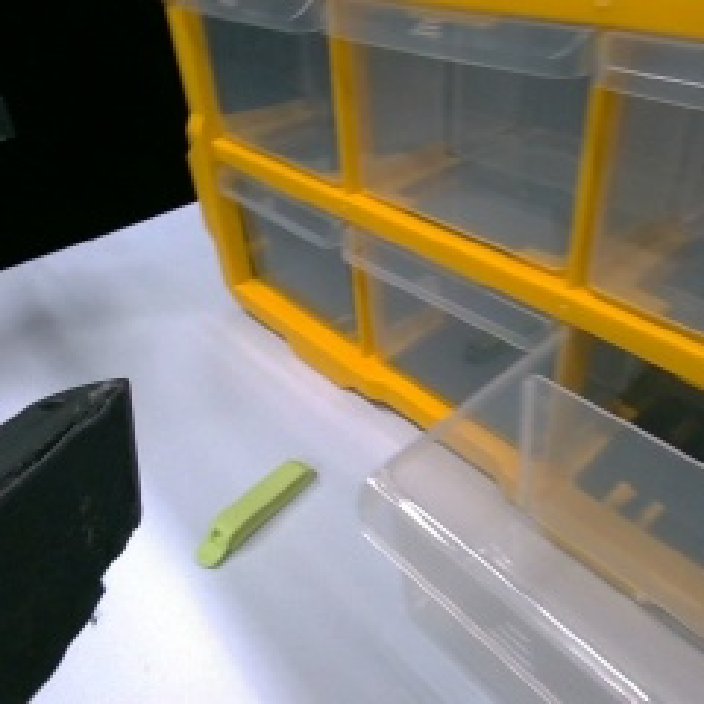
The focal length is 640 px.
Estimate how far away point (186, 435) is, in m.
0.349
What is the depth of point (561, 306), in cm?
22.4
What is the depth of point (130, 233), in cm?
55.6
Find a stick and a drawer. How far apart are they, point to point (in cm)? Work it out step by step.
Stick: at (250, 514), depth ≈ 29.1 cm
Drawer: at (585, 514), depth ≈ 23.4 cm
Offset across the image ≈ 13.5 cm
Depth offset = 29.1 − 23.4 = 5.7 cm
Straight-line distance = √(offset across the image² + depth offset²) = √(13.5² + 5.7²) = 14.7 cm
